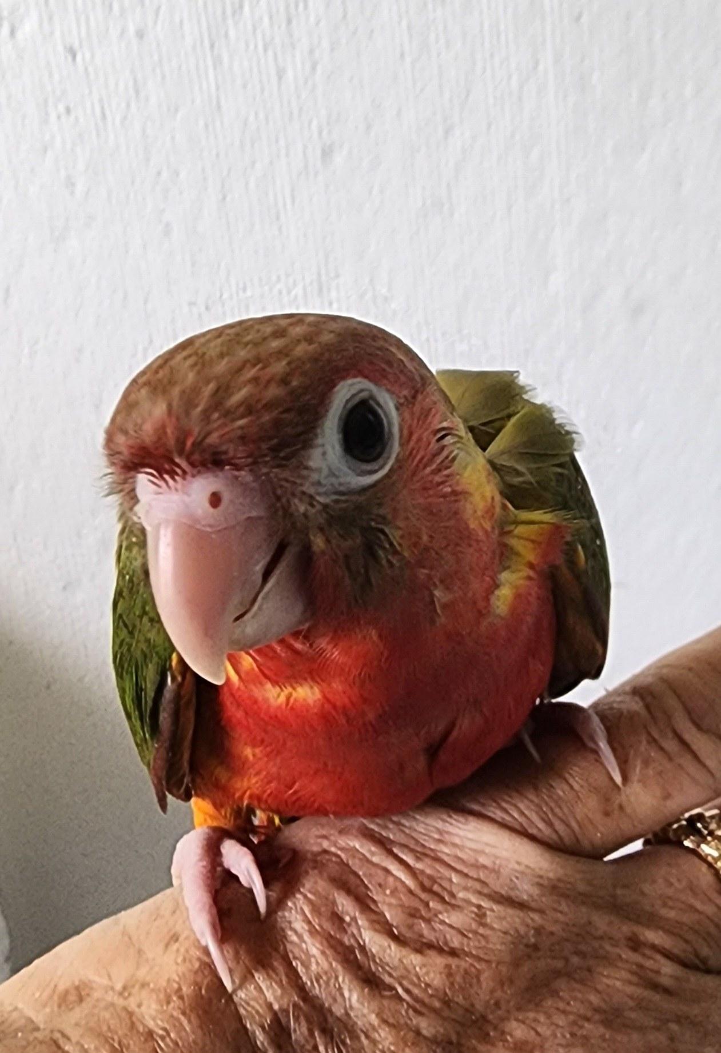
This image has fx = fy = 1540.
<question>how far is the point at x=349, y=717 from the point at x=253, y=535 in real life
No need to be exact. Don't use digits.</question>
<answer>Four centimetres.</answer>
<question>how far is the point at x=574, y=796 from the parrot at x=337, y=583 in real life
No need to be exact. Don't use digits.</question>
<answer>Seven centimetres.</answer>
<question>Would you say the parrot at x=337, y=583 sits under 30 centimetres away from the camera? Answer yes or no.</question>
<answer>Yes.</answer>
<question>what depth is the point at x=349, y=717 at
No need to be exact. Don't use digits.</question>
<answer>Nineteen centimetres.</answer>
<question>depth of the point at x=574, y=796 relative to the point at x=253, y=535, how much more
No need to be exact. Don't use digits.</question>
<answer>Six centimetres.</answer>
<question>For this image, is the point at x=358, y=532 less than 29 centimetres away from the camera? Answer yes or no.</question>
<answer>Yes.</answer>
